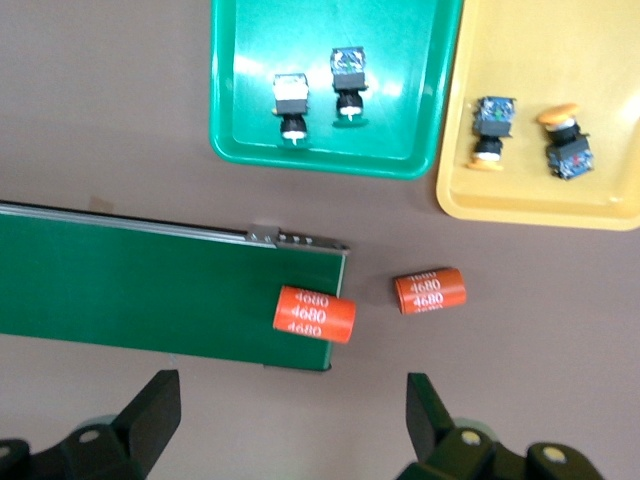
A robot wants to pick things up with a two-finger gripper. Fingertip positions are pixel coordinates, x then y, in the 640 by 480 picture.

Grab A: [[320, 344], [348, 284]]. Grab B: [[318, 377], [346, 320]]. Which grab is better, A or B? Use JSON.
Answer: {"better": "A", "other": "finger_hits_object"}

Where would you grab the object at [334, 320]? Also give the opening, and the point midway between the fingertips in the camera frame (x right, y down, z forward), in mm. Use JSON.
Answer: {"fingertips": [[305, 277], [324, 345]], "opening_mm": 88, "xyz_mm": [-8, 80, 435]}

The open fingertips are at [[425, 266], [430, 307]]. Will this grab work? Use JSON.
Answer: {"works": true}

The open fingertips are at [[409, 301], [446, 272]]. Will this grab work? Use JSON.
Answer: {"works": false, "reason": "too_narrow"}

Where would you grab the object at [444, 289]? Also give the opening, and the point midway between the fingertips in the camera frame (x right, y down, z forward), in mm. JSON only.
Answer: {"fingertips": [[427, 259], [429, 314]], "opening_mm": 79, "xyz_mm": [137, 60, 501]}

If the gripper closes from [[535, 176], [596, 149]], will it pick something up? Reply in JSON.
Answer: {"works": true}

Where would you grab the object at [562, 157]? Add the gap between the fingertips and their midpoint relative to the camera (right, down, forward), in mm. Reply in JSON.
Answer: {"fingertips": [[535, 166], [591, 143]], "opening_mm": 67, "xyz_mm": [282, -101, 449]}

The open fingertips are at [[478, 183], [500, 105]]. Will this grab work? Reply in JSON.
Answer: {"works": false, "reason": "finger_hits_object"}

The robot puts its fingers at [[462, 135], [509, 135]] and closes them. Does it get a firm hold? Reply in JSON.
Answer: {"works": true}

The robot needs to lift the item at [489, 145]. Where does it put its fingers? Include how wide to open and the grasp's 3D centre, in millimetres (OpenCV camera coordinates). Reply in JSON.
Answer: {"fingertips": [[455, 142], [518, 124]], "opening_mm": 73, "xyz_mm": [188, -124, 442]}

